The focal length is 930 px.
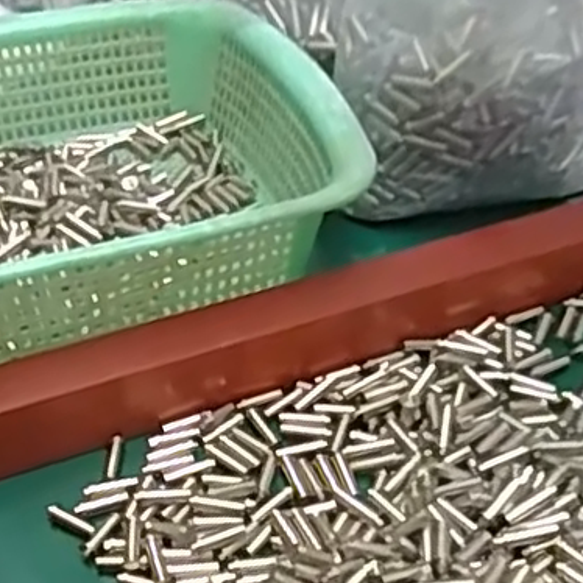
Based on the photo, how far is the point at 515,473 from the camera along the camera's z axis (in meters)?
0.352

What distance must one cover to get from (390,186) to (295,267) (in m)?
0.081

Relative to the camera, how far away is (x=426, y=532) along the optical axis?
13.02 inches

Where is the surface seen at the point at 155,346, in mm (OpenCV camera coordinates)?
(-55, 22, 366)

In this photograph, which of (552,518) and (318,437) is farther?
(318,437)

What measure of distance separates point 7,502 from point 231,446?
91 millimetres

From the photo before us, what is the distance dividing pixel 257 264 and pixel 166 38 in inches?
7.44

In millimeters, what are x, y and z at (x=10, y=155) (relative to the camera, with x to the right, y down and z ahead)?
(-157, -76, 511)

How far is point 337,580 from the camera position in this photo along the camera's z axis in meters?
0.313

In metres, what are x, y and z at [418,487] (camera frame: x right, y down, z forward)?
(0.047, 0.073, 0.346)

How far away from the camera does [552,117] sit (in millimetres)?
453

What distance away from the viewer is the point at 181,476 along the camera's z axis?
35.9cm

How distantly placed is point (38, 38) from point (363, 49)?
7.18 inches

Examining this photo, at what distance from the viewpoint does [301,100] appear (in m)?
0.447

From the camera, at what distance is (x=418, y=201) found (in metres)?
0.476

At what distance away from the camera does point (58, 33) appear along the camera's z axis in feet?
1.672

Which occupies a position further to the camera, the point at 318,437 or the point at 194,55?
the point at 194,55

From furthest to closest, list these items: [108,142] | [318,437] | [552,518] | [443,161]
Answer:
[108,142], [443,161], [318,437], [552,518]

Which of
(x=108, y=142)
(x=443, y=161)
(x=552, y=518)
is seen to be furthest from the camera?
(x=108, y=142)

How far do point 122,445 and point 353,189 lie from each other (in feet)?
0.460

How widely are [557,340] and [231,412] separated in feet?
0.498

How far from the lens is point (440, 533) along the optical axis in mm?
329
